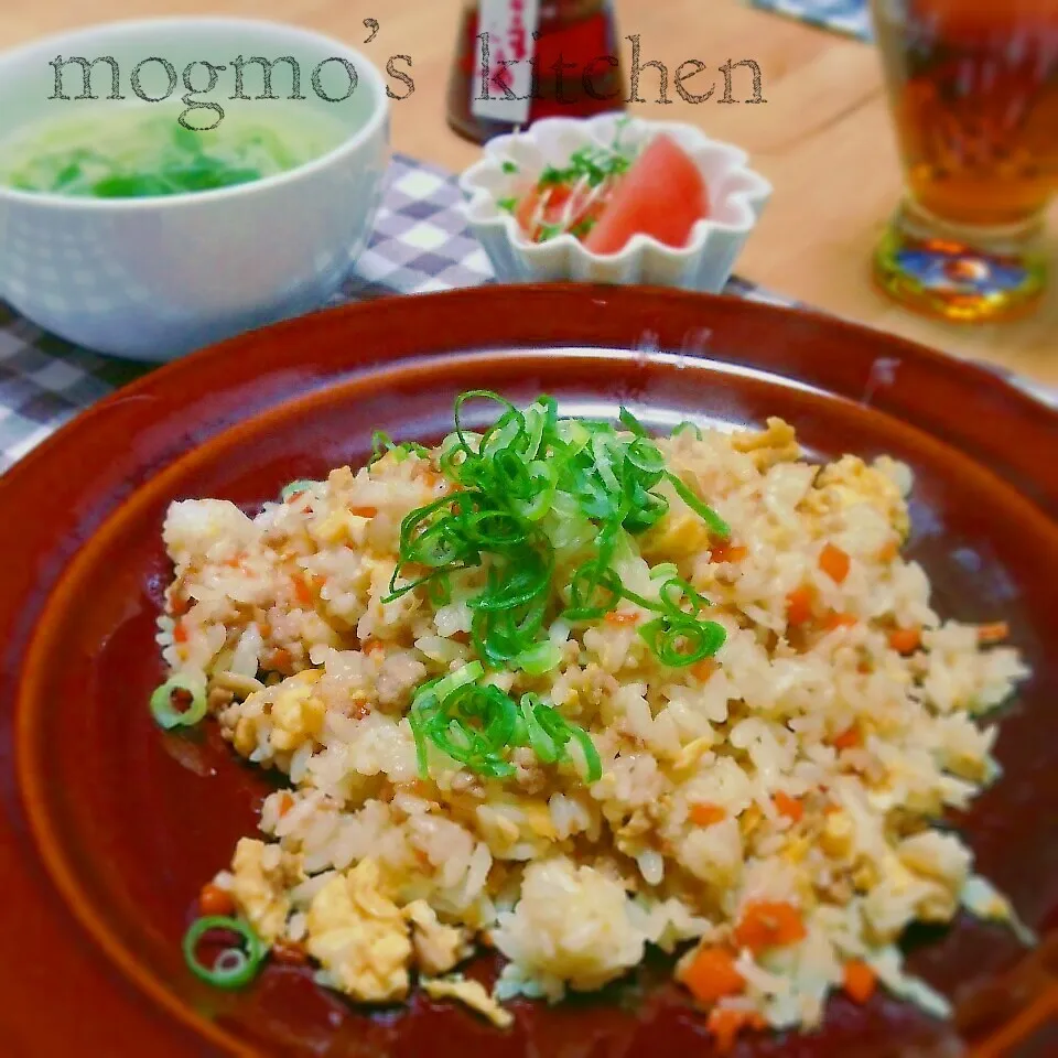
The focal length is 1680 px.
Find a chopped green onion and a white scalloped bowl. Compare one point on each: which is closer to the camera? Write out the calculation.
Chopped green onion: at (539, 520), depth ≈ 34.6 cm
White scalloped bowl: at (640, 250), depth ≈ 43.8 cm
Depths: 34.6 < 43.8
Answer: chopped green onion
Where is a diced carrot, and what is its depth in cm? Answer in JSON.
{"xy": [768, 925], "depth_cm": 30.4}
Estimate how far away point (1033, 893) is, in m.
0.298
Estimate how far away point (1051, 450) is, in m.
0.364
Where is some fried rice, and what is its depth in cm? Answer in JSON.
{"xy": [687, 756], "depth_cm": 32.5}
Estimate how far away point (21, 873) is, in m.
0.294
